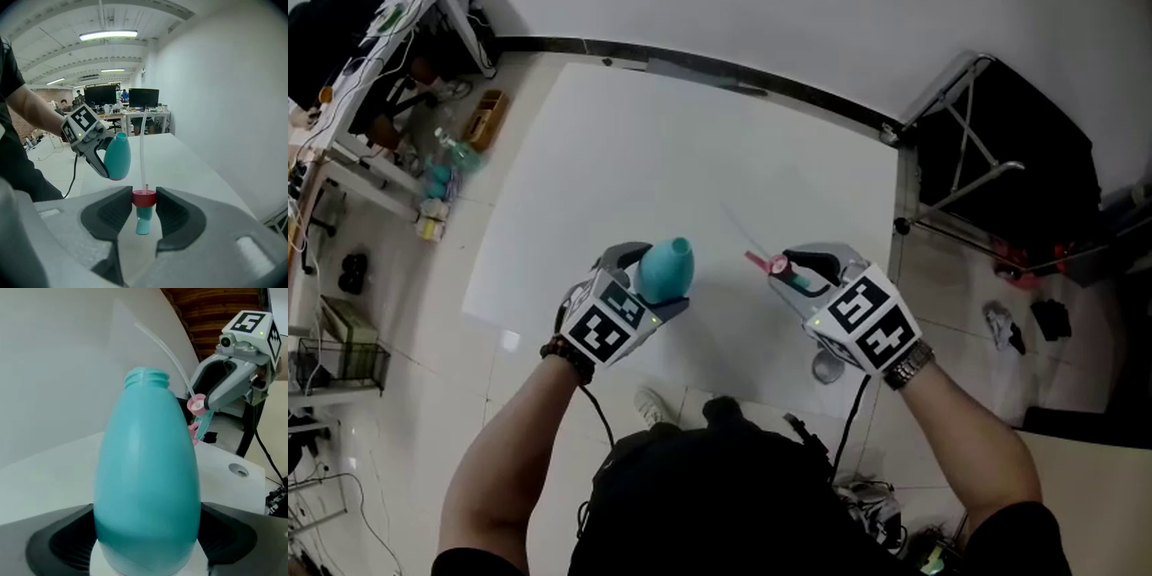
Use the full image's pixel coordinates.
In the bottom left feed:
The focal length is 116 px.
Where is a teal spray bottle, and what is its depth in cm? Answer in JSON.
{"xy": [146, 486], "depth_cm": 5.3}
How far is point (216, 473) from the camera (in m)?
0.288
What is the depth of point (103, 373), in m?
0.913
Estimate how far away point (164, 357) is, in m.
1.306
